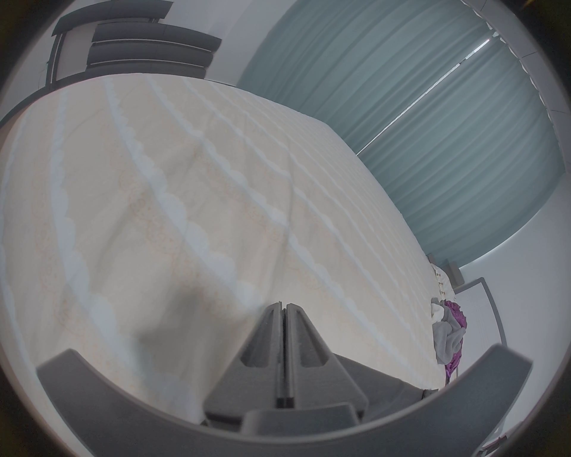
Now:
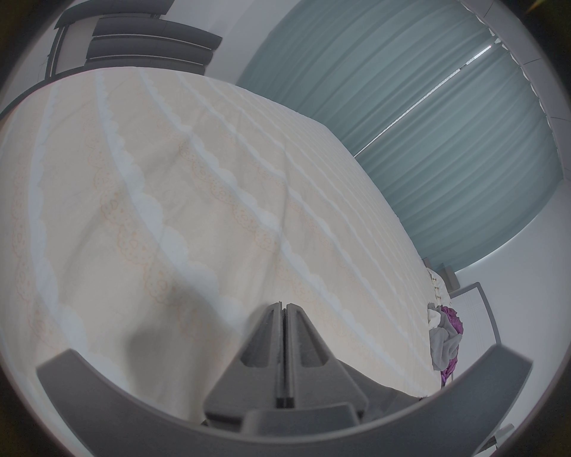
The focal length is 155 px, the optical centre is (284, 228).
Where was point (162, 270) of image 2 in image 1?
[188, 259]
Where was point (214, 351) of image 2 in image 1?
[233, 329]
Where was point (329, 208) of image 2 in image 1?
[331, 204]
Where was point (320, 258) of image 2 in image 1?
[324, 250]
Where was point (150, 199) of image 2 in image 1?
[173, 198]
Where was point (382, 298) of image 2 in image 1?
[384, 290]
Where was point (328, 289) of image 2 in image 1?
[332, 278]
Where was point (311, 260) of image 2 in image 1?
[316, 252]
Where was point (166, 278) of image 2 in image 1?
[191, 265]
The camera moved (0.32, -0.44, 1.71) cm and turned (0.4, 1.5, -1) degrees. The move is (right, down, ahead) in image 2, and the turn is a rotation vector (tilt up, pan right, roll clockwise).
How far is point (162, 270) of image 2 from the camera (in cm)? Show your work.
Match in image 1: (188, 259)
Lens distortion: too large to triangulate
Depth by eye ≈ 7.4 cm
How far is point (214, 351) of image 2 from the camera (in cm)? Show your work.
Match in image 1: (233, 329)
Lens distortion: too large to triangulate
Depth by eye ≈ 7.0 cm
